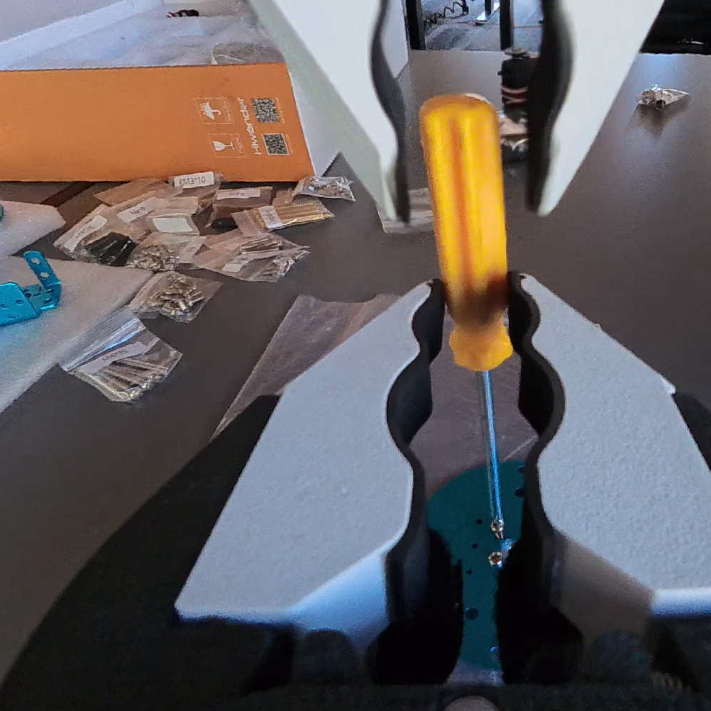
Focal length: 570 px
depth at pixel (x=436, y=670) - 18 centimeters
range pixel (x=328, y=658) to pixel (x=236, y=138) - 44 centimeters
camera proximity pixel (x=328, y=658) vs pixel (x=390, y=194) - pixel (x=328, y=658)
